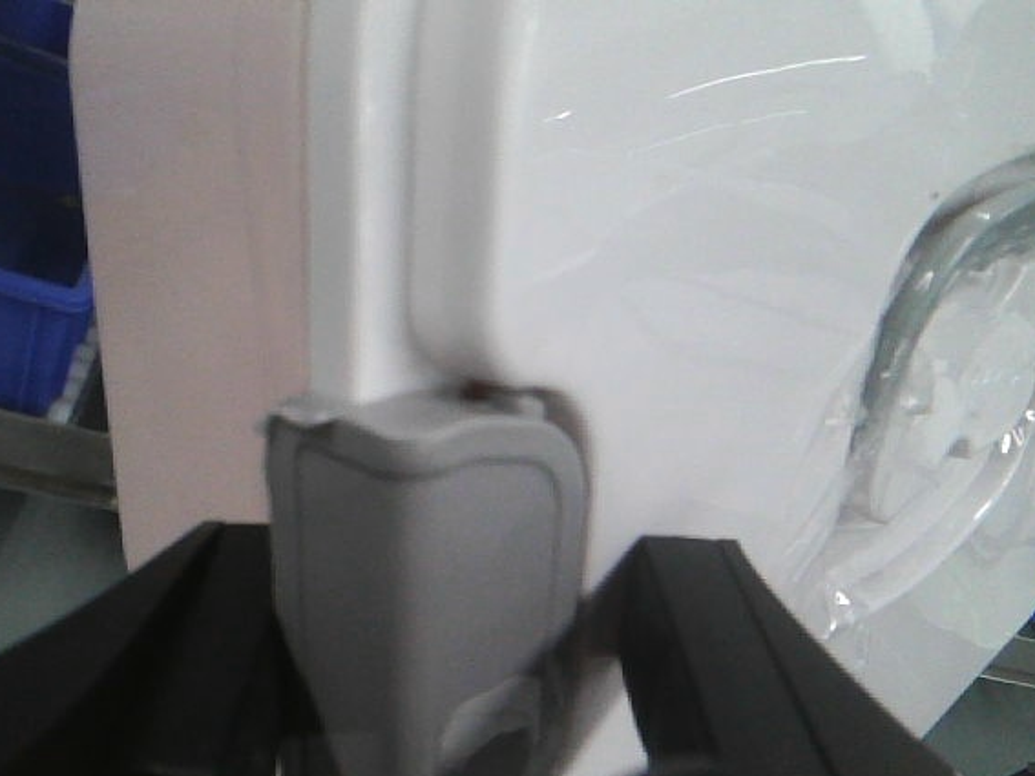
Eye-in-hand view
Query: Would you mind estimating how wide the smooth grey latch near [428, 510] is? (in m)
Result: 0.033 m.
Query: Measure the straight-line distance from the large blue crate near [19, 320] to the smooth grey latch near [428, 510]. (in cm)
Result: 74.8 cm.
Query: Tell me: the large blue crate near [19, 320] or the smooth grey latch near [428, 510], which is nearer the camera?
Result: The smooth grey latch.
